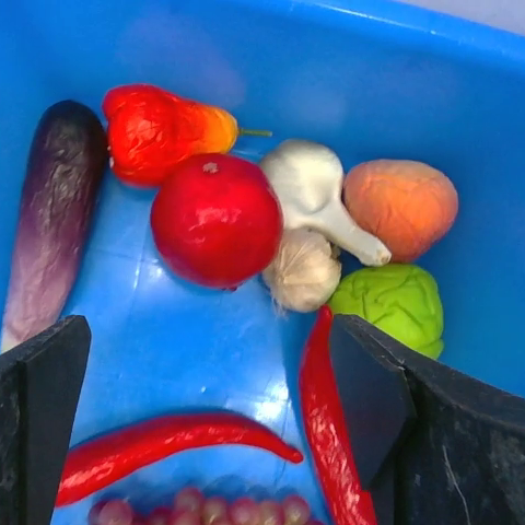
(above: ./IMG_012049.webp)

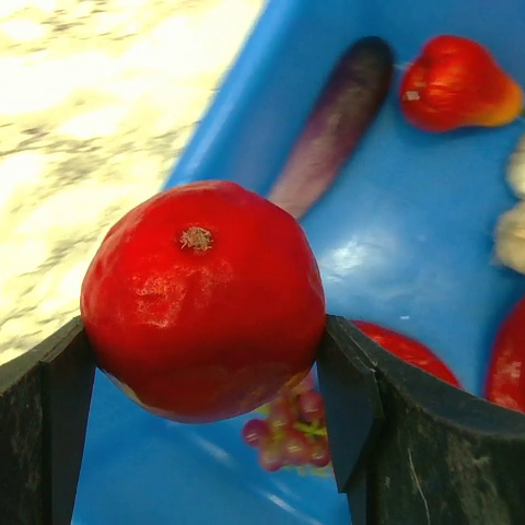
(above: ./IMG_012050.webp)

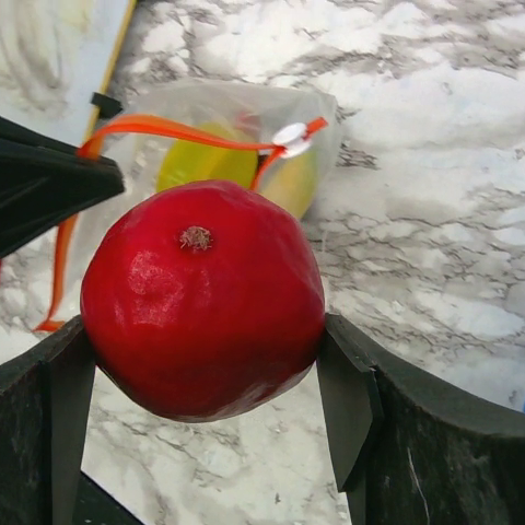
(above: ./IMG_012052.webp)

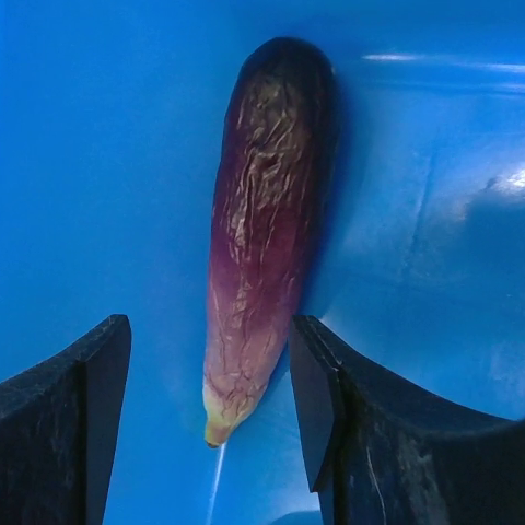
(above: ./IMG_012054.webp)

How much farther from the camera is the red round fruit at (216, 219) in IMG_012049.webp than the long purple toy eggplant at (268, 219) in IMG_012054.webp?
7 cm

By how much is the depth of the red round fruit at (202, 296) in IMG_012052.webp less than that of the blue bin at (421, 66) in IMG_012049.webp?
10 cm

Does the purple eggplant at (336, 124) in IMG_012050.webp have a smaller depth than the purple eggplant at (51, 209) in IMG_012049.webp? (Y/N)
N

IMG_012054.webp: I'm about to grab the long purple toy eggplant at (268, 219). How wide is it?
4 cm

